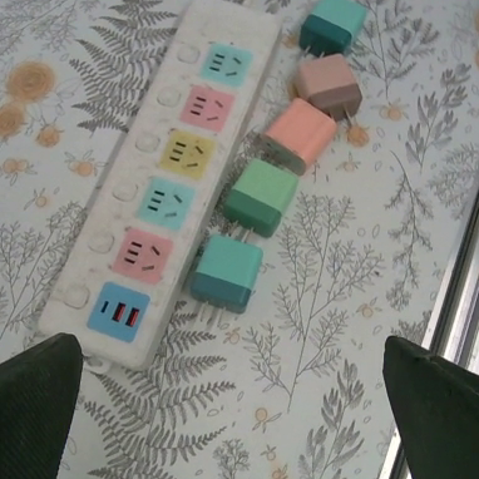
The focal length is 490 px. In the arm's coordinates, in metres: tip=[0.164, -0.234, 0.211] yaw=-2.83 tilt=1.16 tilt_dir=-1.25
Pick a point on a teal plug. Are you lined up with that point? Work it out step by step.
Teal plug: pixel (329, 30)
Where the gripper would land if it went straight down: (236, 394)
Gap right in the image ≈ 0.075 m
Gap up in the image ≈ 0.289 m
Image right, in the arm's axes = (cos(yaw), sin(yaw)) = (cos(-2.83), sin(-2.83)) = (-0.952, -0.307)
Image up, in the arm's axes = (-sin(yaw), cos(yaw)) = (0.307, -0.952)
Move = gap right · image right + gap up · image up = 0.075 · (-0.952, -0.307) + 0.289 · (0.307, -0.952) = (0.017, -0.298) m
Goal = tip + move = (0.164, -0.234) + (0.017, -0.298) = (0.181, -0.532) m
Distance to move = √(0.017² + (-0.298)²) = 0.298 m
Lined up (within 0.02 m)? 0.298 ≥ 0.02, so no
